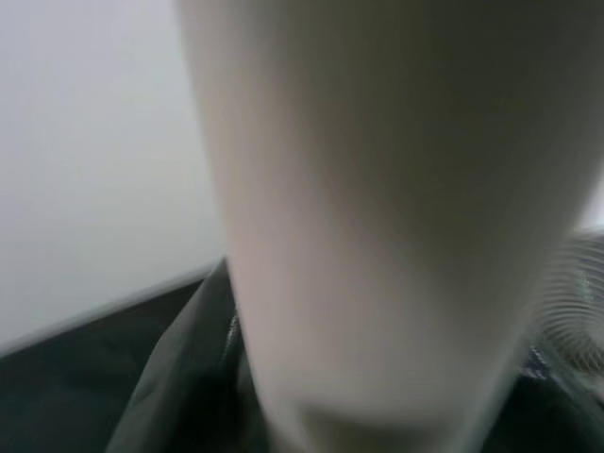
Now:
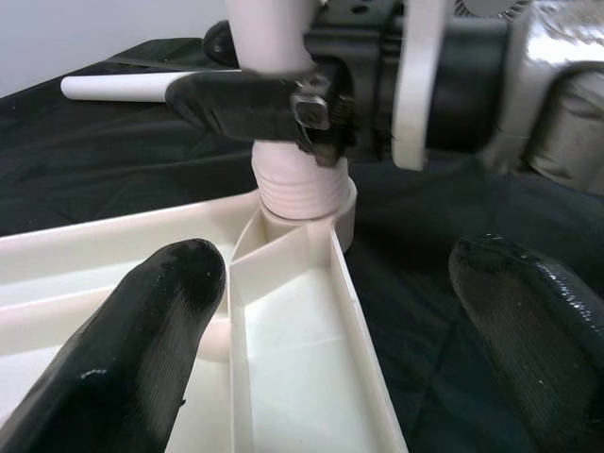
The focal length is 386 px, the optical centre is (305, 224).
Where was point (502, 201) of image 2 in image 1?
out of view
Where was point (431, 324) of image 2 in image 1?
out of view
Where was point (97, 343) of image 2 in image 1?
on the gripper
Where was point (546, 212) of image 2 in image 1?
out of view
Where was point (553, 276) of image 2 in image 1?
on the gripper
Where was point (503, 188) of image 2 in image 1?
out of view
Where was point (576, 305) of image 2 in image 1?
on the gripper
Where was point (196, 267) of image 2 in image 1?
on the gripper
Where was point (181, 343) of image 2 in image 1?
on the gripper
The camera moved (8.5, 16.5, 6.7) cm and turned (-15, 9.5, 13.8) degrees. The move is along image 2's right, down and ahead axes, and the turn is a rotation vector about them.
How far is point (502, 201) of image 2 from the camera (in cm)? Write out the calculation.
In image 1: out of view, so can't triangulate
Depth by eye ~ 27.6 cm
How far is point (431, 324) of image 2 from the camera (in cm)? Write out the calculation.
In image 1: out of view, so can't triangulate
Depth by eye ~ 20.4 cm
